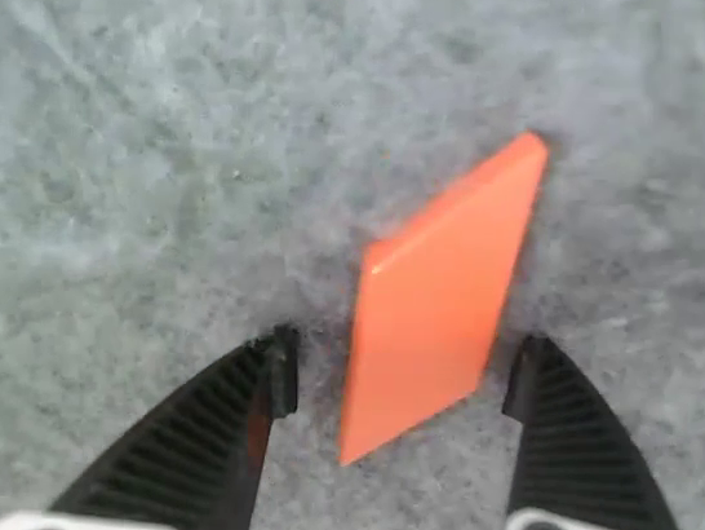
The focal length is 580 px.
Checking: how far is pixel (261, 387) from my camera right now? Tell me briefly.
About 105 mm from the camera.
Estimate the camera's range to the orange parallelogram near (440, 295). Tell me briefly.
It's roughly 113 mm from the lens.
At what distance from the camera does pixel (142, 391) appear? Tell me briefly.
Close to 126 mm.
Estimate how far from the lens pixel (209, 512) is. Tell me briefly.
Estimated at 80 mm.
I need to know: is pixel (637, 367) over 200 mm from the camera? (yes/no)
no
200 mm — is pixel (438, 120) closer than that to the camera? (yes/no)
yes
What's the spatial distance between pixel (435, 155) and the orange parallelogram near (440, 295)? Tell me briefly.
Somewhere around 27 mm.
